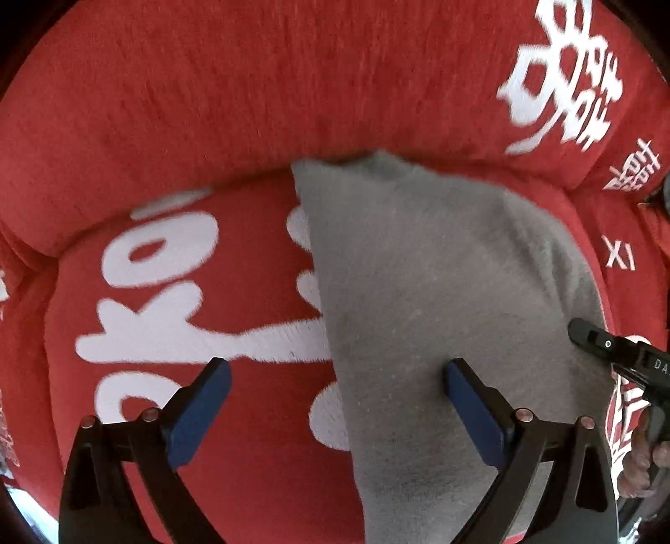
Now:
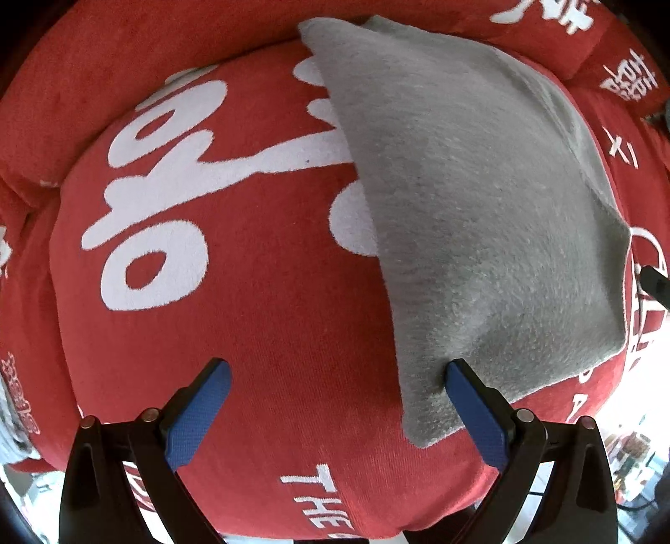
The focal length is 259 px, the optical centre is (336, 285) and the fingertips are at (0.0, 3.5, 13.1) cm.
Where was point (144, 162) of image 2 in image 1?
[136, 296]
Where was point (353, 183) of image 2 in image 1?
[333, 383]
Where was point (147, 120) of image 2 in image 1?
[140, 240]
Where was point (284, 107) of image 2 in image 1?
[273, 276]
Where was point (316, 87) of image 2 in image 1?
[306, 252]
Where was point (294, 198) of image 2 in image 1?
[277, 390]
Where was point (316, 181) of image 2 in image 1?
[299, 377]
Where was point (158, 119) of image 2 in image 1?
[151, 246]
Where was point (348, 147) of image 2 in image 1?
[328, 344]
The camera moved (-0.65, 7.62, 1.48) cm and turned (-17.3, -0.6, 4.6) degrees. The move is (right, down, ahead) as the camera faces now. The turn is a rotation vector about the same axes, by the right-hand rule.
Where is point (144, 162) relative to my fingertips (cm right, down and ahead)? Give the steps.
Match in image 1: (136, 296)
Lens distortion: too large to triangulate
Estimated depth: about 15.8 cm
Right of the camera: about -16.6 cm
Down from the camera: about -10.5 cm
From the fingertips = (right, down, depth) - fingertips = (-16.6, -10.5, 15.8) - (0.0, 3.5, 13.1) = (-16.6, -14.0, 2.7) cm
Between the fingers? no
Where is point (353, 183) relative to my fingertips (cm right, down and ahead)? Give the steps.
Match in image 1: (333, 383)
Lens distortion: too large to triangulate
Estimated depth: about 15.1 cm
Right of the camera: about 1.0 cm
Down from the camera: about -6.3 cm
From the fingertips = (right, down, depth) - fingertips = (1.0, -6.3, 15.1) - (0.0, 3.5, 13.1) = (1.0, -9.8, 2.0) cm
Between the fingers? no
